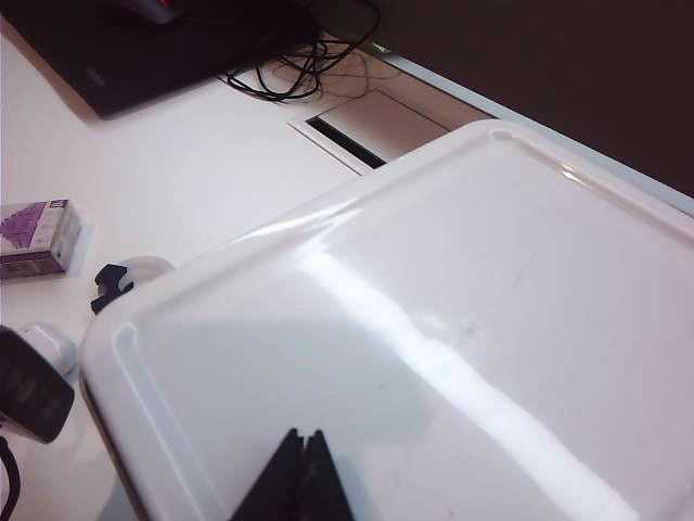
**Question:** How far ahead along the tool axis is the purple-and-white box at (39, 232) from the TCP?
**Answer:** 232 millimetres.

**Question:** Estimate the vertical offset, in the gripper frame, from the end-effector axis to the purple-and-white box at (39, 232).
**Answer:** 80 millimetres down.

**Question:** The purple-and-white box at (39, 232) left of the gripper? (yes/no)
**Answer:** Yes.

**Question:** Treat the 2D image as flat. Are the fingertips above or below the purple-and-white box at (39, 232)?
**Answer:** Below.

